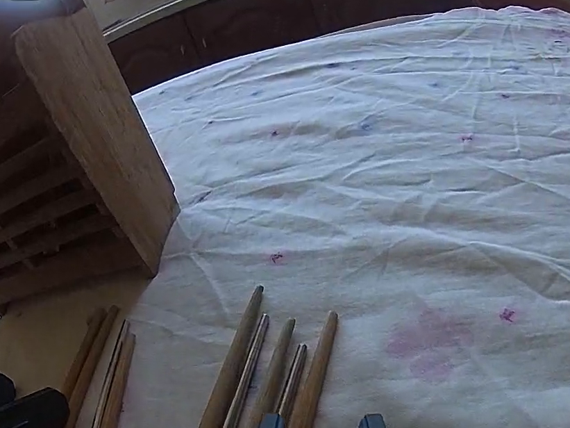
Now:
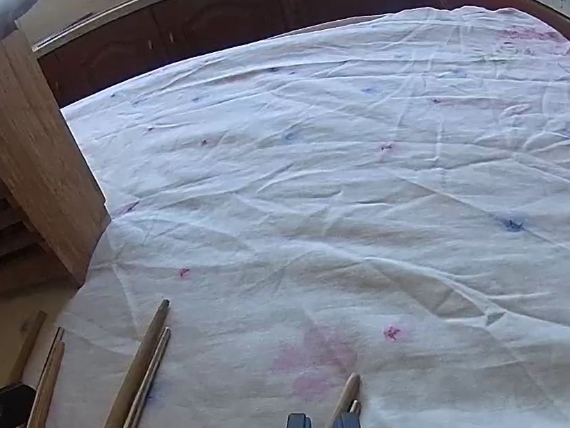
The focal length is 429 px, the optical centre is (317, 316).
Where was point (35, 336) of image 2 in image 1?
[105, 329]
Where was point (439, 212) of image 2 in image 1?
[530, 199]
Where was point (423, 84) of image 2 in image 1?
[487, 80]
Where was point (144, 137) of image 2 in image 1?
[205, 130]
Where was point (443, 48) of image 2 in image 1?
[498, 47]
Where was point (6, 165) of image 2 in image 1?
[79, 142]
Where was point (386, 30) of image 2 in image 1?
[438, 28]
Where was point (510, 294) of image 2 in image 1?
out of view
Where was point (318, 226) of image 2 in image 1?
[415, 211]
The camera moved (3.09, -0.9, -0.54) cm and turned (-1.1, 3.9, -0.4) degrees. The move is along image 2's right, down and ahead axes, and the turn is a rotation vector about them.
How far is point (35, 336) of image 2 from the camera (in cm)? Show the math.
In image 1: (105, 329)
Lens distortion: too large to triangulate
Depth by eye ≈ 18.9 cm
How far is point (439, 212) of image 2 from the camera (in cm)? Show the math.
In image 1: (530, 199)
Lens distortion: too large to triangulate
Depth by eye ≈ 18.3 cm
